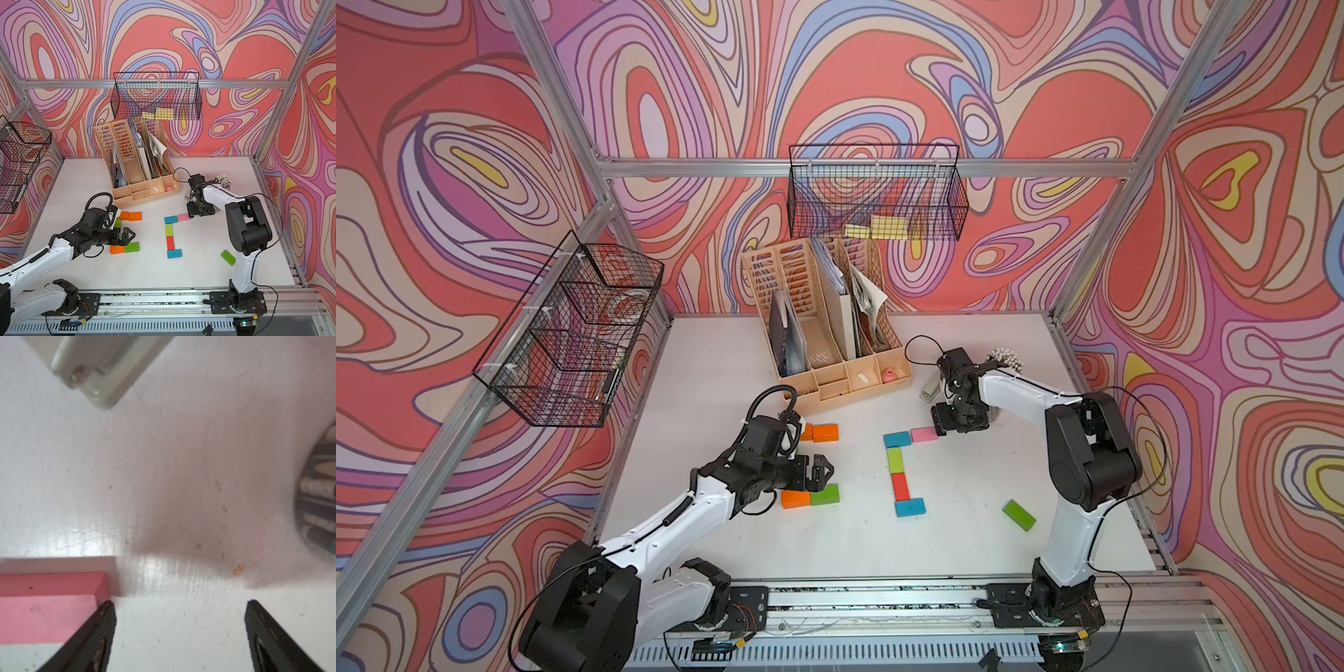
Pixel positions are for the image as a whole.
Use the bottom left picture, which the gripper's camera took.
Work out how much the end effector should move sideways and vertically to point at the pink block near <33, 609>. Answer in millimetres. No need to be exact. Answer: 70 millimeters to the left, 9 millimeters up.
